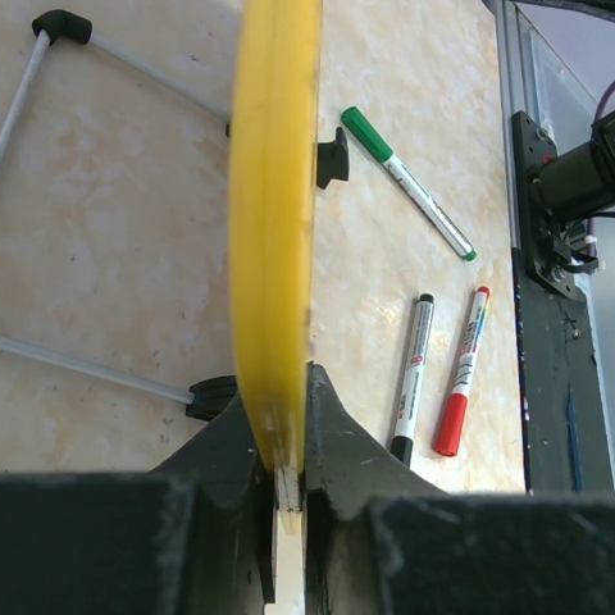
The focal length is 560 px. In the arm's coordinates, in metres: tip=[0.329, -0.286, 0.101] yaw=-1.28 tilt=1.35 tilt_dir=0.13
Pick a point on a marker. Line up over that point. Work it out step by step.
Marker: pixel (427, 205)
Going straight down, the gripper lands at: (155, 432)
Offset right in the image ≈ 0.183 m
Offset up in the image ≈ 0.180 m
Image right, in the arm's axes = (cos(yaw), sin(yaw)) = (cos(-1.28), sin(-1.28)) = (0.287, -0.958)
Image up, in the arm's axes = (-sin(yaw), cos(yaw)) = (0.958, 0.287)
Move = offset right × image right + offset up × image up = 0.183 × (0.287, -0.958) + 0.180 × (0.958, 0.287) = (0.225, -0.124) m
Goal = tip + move = (0.329, -0.286) + (0.225, -0.124) = (0.554, -0.410) m
Length of the move = √(0.225² + (-0.124)²) = 0.257 m
Lined up already (within 0.02 m)? 0.257 ≥ 0.02, so no
